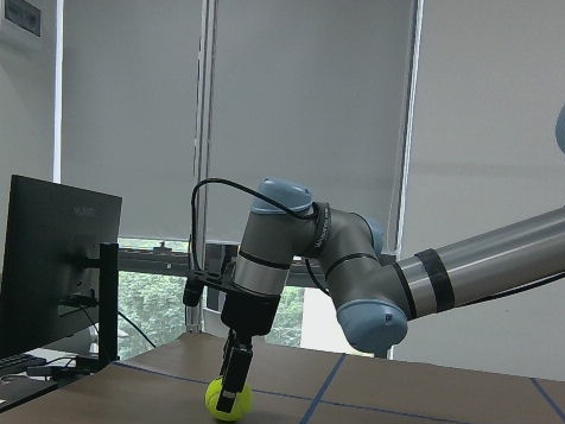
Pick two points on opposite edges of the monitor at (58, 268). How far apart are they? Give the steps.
Actual size: about 31.4 cm
Endpoints: (55, 341), (62, 184)
Size in the image = sqrt((62 - 55)^2 + (341 - 184)^2) = 157 px
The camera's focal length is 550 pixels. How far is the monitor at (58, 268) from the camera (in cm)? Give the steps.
Depth = focal length * actual size / size in the image = 550 * 31.4 / 157 = 110.0 cm
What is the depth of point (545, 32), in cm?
213.1
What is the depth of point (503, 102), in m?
2.20
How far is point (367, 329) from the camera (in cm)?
66.1
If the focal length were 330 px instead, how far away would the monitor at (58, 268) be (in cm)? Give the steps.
Depth = focal length * actual size / size in the image = 330 * 31.4 / 157 = 66.0 cm
